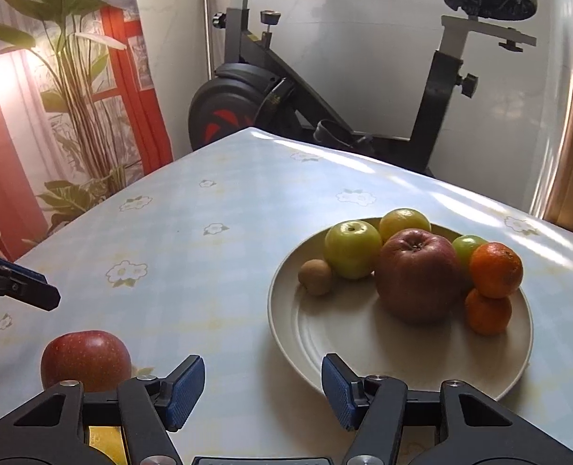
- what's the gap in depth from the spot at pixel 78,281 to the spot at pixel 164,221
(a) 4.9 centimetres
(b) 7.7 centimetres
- (b) 7.7 centimetres
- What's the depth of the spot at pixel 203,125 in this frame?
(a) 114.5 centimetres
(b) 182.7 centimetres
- (a) 114.5 centimetres
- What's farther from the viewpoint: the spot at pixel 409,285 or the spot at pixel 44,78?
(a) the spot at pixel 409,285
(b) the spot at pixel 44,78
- (b) the spot at pixel 44,78
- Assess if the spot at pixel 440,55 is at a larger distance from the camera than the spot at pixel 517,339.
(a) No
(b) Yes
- (b) Yes
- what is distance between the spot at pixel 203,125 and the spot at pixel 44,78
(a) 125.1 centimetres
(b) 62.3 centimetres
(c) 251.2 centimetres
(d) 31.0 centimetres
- (b) 62.3 centimetres
